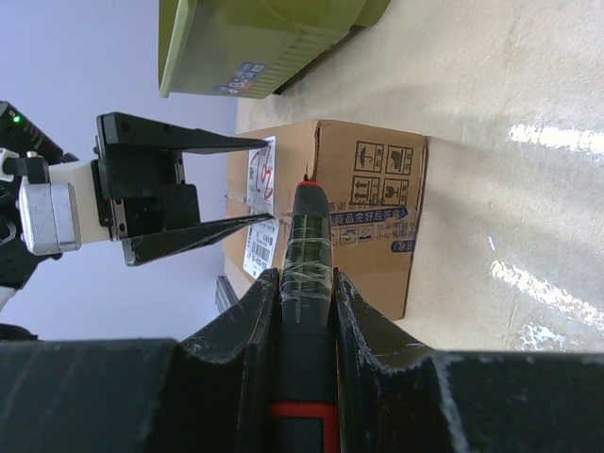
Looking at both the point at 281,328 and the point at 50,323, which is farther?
the point at 50,323

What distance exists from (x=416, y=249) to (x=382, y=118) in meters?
0.122

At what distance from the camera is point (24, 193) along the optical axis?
0.212 metres

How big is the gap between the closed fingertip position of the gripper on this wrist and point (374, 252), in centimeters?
13.0

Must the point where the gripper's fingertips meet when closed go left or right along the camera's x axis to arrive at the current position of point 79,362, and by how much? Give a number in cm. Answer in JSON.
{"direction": "left", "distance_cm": 2.0}

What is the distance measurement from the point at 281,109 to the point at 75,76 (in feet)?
1.418

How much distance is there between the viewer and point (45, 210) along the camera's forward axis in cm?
21.5

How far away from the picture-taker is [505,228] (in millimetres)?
217

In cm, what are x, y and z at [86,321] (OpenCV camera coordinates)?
(-51.2, 20.4, 84.3)

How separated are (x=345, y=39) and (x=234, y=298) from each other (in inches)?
23.43

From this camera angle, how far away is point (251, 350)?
0.249 feet

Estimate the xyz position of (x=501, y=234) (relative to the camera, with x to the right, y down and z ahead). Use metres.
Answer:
(0.114, 0.001, 0.219)

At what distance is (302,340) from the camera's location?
10.3 centimetres

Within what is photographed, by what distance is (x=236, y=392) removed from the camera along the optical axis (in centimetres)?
6.1

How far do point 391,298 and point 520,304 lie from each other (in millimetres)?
97

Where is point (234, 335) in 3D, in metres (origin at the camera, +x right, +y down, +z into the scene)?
(-0.017, 0.023, 0.083)

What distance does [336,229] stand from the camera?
253 millimetres

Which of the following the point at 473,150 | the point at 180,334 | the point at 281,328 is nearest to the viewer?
the point at 281,328

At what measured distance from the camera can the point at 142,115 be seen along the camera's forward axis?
75.0 centimetres

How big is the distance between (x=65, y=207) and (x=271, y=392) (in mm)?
194

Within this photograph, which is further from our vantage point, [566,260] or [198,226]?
[198,226]

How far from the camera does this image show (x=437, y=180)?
0.267 m

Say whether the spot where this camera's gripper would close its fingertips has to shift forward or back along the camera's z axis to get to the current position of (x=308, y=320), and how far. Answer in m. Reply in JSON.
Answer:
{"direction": "back", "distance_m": 0.042}

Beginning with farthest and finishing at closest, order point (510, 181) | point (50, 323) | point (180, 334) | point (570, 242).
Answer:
point (180, 334)
point (50, 323)
point (510, 181)
point (570, 242)

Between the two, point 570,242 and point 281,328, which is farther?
point 570,242

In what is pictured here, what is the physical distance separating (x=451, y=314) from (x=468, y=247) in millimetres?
49

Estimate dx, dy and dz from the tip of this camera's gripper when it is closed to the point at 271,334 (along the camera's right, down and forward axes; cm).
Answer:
(-0.9, 1.0, -4.7)
